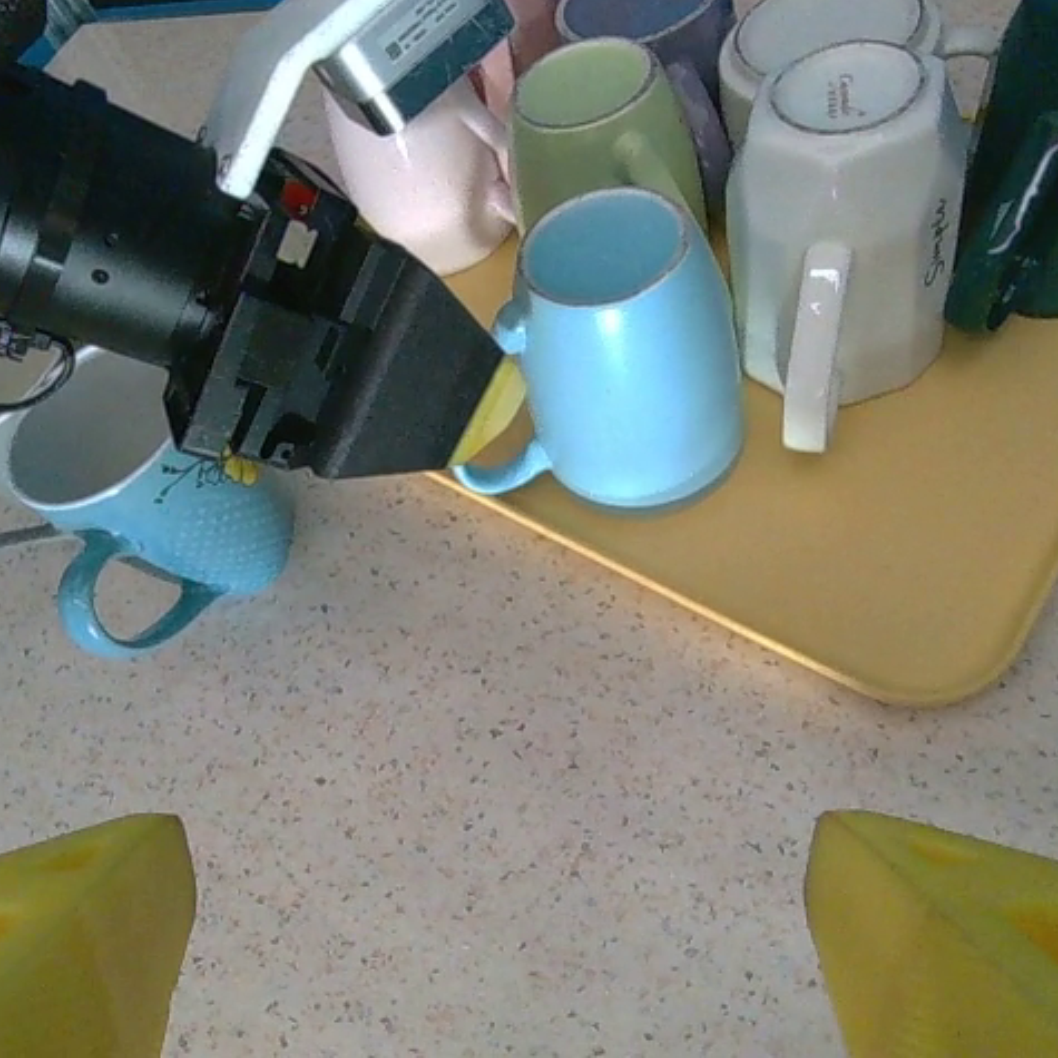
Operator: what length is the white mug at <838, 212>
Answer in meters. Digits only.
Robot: 0.13
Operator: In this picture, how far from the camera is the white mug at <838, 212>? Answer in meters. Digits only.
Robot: 0.28
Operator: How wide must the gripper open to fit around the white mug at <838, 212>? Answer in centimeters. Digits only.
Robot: 8
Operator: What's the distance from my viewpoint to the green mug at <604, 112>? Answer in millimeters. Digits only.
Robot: 318
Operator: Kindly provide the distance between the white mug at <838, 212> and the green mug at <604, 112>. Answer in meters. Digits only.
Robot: 0.09
